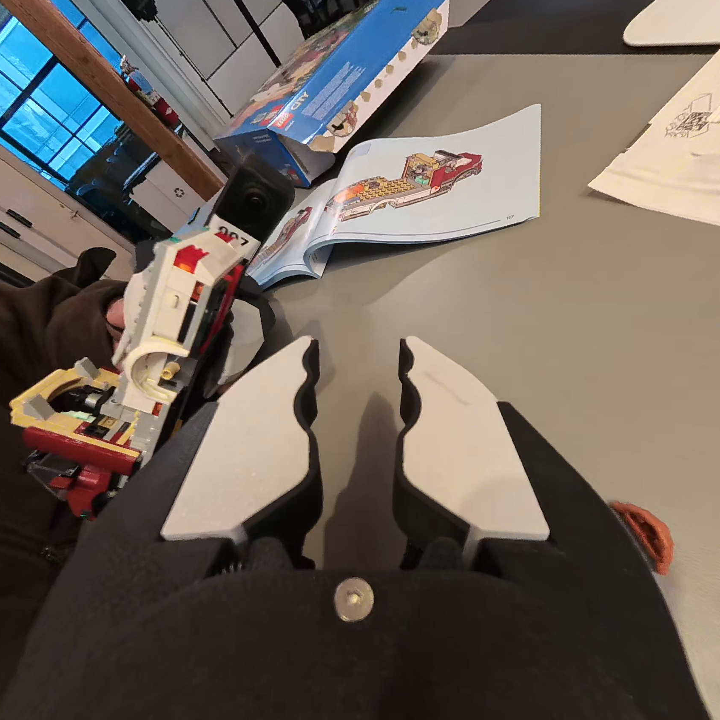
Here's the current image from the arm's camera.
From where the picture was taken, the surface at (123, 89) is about 222.3 centimetres away.
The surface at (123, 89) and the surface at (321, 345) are 300.4 centimetres apart.
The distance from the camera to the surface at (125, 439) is 18.0 centimetres.
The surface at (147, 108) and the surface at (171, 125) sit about 17.4 centimetres from each other.
